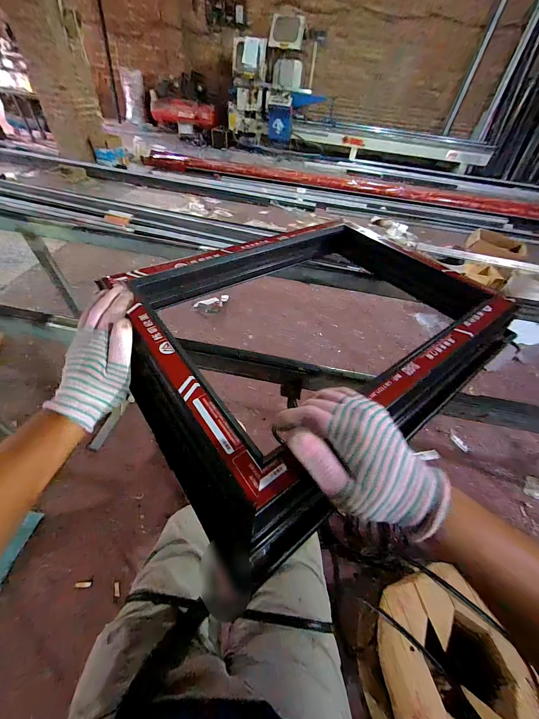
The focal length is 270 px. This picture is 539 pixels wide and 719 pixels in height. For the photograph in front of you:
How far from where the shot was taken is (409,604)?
0.795 m

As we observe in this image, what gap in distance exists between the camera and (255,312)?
212.1 centimetres

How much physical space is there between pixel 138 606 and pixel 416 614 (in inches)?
30.37

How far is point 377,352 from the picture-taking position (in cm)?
194.1

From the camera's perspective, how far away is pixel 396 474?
8.69 inches

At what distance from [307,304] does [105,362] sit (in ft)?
6.412

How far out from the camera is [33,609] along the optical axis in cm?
86.6

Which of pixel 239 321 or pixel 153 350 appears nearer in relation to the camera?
pixel 153 350

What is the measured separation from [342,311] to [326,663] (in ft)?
6.090

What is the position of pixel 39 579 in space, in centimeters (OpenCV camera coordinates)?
(-76.1, 73.0, 90.9)

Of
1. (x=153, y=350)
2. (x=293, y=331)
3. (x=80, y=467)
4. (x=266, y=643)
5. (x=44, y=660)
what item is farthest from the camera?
(x=293, y=331)

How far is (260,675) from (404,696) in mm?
559

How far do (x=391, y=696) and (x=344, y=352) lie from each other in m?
1.444

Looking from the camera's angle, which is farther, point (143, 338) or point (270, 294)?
point (270, 294)

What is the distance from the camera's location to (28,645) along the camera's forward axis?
818 mm

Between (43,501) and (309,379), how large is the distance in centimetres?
119.6

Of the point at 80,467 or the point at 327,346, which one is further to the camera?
the point at 327,346

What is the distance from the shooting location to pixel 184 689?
0.390 meters

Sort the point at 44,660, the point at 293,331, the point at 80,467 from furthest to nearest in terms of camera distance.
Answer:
the point at 293,331 > the point at 80,467 > the point at 44,660

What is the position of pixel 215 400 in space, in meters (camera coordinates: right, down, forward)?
(-0.058, 0.043, 0.292)

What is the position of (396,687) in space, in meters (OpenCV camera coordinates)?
(0.316, 0.818, 0.683)

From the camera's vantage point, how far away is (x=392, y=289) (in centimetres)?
68.4

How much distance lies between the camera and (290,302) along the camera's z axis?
2.147 meters
